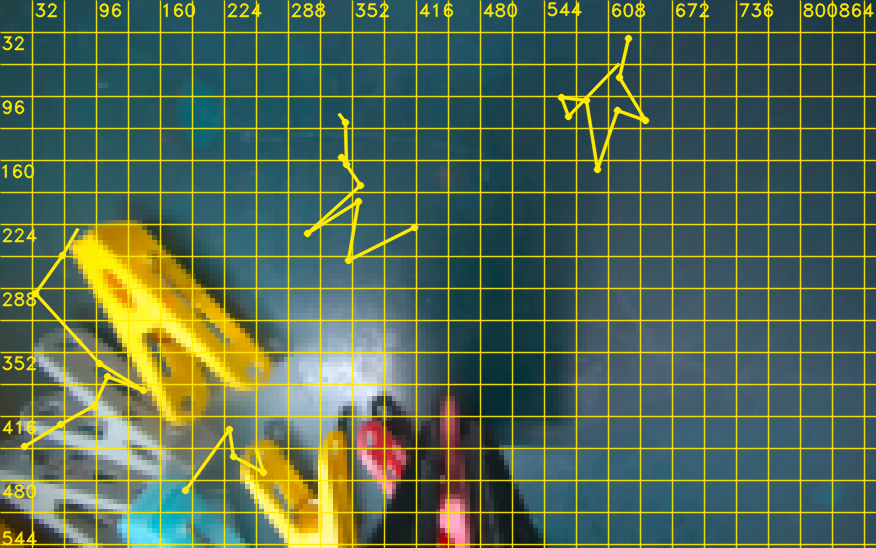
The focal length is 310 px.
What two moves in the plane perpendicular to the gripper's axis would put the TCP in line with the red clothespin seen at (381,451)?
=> Lining up the fingers on the red clothespin seen at (381,451) means moving them 0.024 m left and 0.004 m down.
